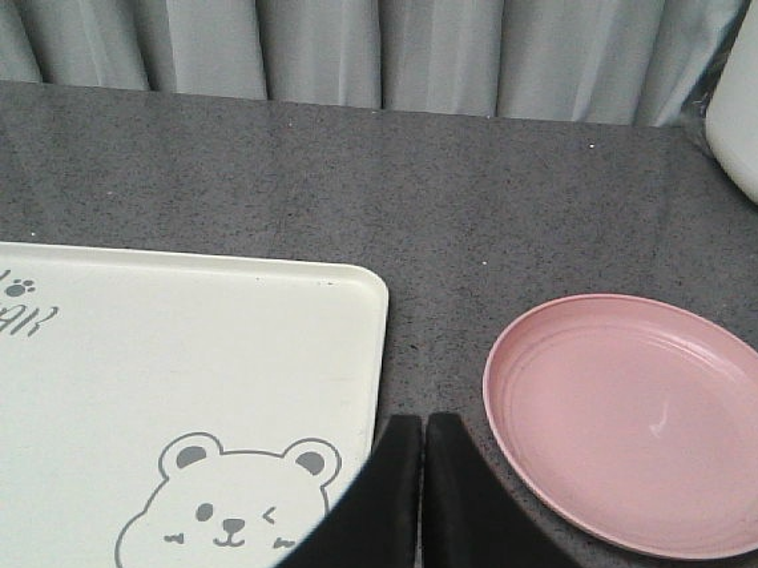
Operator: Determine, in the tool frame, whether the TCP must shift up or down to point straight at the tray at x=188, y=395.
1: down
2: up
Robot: 1
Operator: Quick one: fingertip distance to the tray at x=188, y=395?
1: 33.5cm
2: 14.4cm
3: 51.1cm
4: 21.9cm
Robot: 1
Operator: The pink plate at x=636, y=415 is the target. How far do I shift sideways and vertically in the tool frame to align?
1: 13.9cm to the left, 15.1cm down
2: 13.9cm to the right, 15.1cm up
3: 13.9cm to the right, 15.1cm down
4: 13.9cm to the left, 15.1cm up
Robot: 3
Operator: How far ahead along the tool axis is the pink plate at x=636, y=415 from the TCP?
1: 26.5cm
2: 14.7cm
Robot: 1
